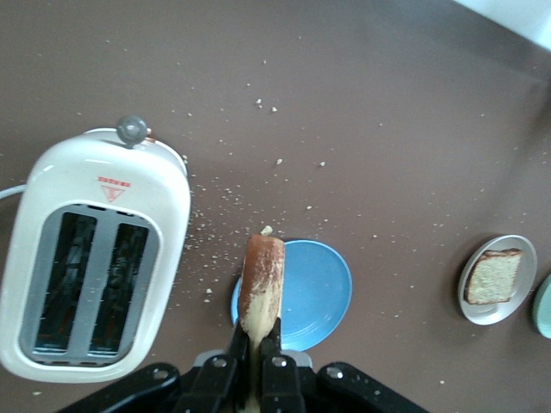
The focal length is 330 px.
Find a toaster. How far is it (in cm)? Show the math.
Location: (98, 236)
Edge pixels: (66, 382), (124, 118)
Span in the image = sqrt((124 - 66)^2 + (382 - 118)^2) = 270 px
Real span: about 23.7 cm
Depth = focal length * real span / span in the image = 330 * 23.7 / 270 = 29.0 cm
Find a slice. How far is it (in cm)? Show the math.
Location: (491, 283)
Edge pixels: (485, 304), (499, 251)
Span in the image = sqrt((499 - 485)^2 + (304 - 251)^2) = 55 px
Real span: about 10.9 cm
Depth = focal length * real span / span in the image = 330 * 10.9 / 55 = 65.4 cm
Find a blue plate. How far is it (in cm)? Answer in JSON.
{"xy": [318, 279], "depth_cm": 54.0}
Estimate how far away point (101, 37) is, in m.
0.37
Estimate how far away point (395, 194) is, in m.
0.55
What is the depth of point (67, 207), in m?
0.26
